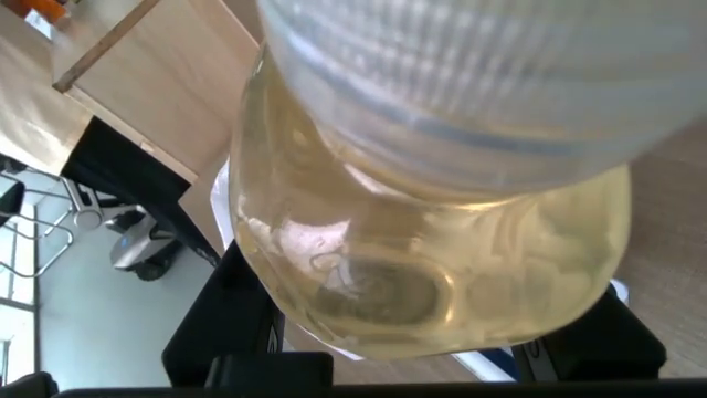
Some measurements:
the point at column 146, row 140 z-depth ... 0.651 m
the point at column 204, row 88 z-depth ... 0.664 m
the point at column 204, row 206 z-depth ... 0.641 m
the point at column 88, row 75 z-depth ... 0.566 m
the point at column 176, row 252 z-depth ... 1.683 m
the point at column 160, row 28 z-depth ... 0.588 m
